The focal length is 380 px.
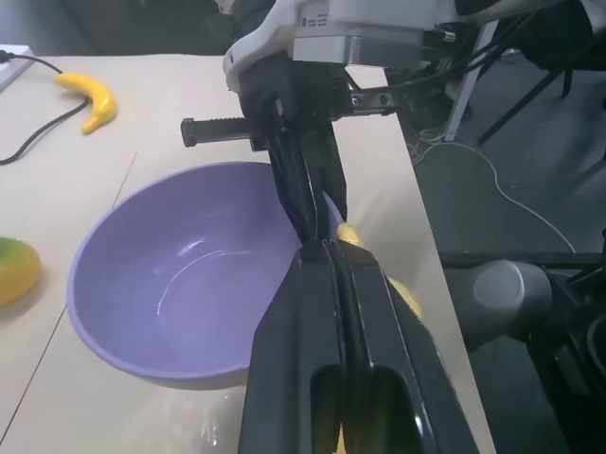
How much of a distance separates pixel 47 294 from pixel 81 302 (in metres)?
0.27

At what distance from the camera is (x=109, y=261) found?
0.616 feet

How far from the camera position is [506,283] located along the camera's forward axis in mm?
443

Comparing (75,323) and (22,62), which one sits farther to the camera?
(22,62)

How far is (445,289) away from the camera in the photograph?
14.36 inches

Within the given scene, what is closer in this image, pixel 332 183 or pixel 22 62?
pixel 332 183

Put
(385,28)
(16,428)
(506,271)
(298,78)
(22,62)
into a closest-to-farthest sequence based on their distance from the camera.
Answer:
(385,28) → (298,78) → (16,428) → (506,271) → (22,62)

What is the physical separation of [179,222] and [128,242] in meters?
0.03

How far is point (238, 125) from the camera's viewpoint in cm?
22.8

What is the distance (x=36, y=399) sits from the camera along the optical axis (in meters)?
0.31

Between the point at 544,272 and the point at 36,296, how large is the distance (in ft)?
1.85

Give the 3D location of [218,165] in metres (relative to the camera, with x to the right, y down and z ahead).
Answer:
(-0.049, -0.036, 0.218)

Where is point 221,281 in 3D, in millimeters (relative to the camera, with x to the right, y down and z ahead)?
(-47, 30, 213)

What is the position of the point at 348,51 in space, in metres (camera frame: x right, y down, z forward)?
(0.016, -0.064, 0.134)

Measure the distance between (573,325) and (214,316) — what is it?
370 millimetres

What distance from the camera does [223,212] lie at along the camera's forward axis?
0.22 m

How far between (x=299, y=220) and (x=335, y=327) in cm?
13.4

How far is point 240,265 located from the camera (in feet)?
0.72

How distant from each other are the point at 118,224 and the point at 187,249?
42 millimetres

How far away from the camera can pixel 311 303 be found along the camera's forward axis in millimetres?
66

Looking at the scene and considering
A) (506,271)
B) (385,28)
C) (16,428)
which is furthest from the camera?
(506,271)

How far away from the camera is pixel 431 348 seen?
0.201 feet
